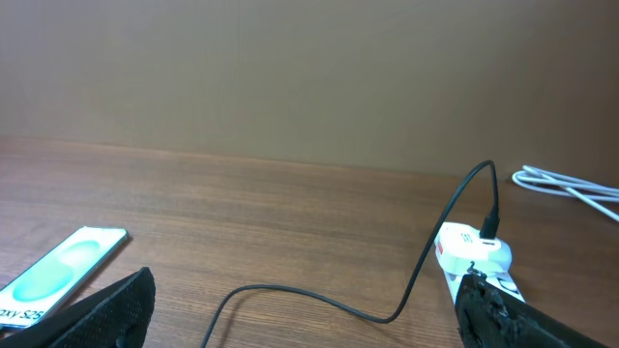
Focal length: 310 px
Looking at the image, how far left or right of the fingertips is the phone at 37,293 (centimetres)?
Looks like 26.7 centimetres to the left.
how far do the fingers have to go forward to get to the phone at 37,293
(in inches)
About 6.2 inches.
